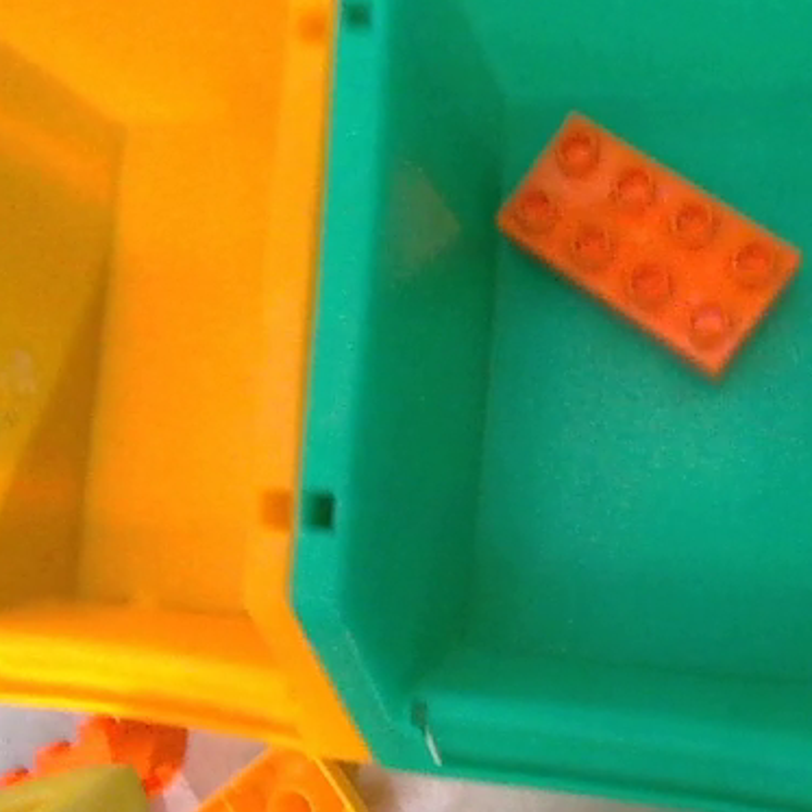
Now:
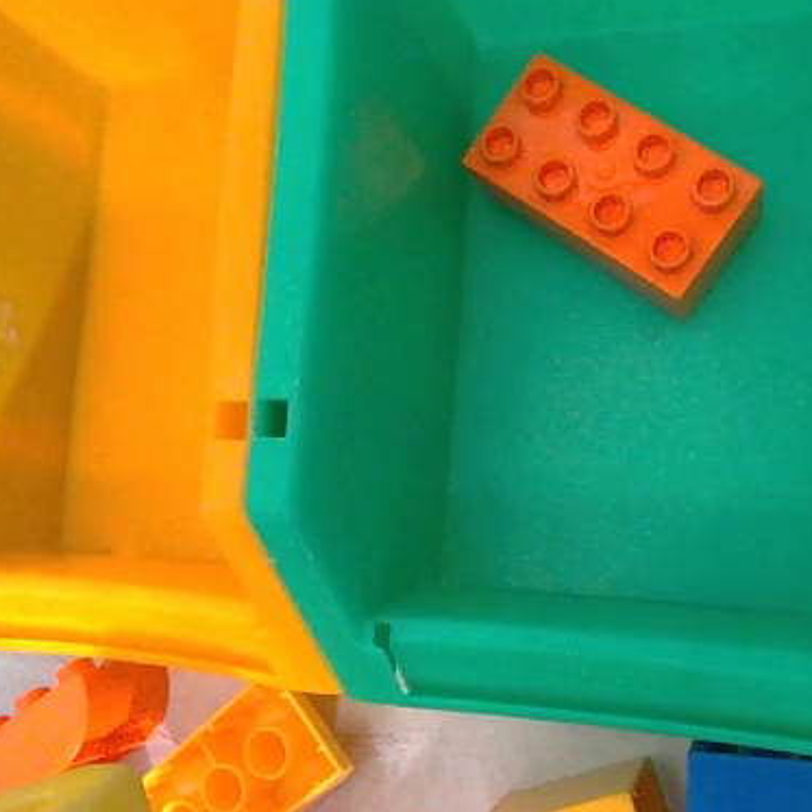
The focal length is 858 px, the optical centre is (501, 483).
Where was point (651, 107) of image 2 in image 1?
[687, 171]
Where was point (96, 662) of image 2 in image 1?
[117, 719]
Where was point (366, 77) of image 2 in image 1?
[410, 154]
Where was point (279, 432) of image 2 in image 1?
[325, 525]
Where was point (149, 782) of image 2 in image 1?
out of view
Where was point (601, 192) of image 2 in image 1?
[638, 260]
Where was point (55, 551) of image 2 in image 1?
[72, 600]
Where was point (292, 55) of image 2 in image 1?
[339, 137]
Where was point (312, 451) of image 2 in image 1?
[357, 544]
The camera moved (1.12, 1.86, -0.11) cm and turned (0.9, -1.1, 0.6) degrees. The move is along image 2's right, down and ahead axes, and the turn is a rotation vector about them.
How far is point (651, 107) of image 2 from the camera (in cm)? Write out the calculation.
Match in image 1: (687, 171)
Lens distortion: small
With the camera's turn undone = (687, 171) rotated by (-0.9, 1.1, -0.6) degrees = (700, 183)
Disparity in y = 183 - 107 = 76 px
Pixels from centre = 183 - 483 = -300 px
Depth = (focal length × move down - pixels from centre × move ahead) / disparity = (858 × 1.86 - (-300) × (-0.11)) / 76 = (1595.88 - 33) / 76 = 1562.88 / 76 = 20.6 cm
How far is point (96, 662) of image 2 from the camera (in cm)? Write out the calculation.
Match in image 1: (117, 719)
Lens distortion: small
With the camera's turn undone = (117, 719) rotated by (-0.9, 1.1, -0.6) degrees = (137, 735)
Disparity in y = 735 - 662 = 73 px
Pixels from centre = 735 - 483 = 252 px
Depth = (focal length × move down - pixels from centre × move ahead) / disparity = (858 × 1.86 - 252 × (-0.11)) / 73 = (1595.88 - (-27.72)) / 73 = 1623.6 / 73 = 22.2 cm
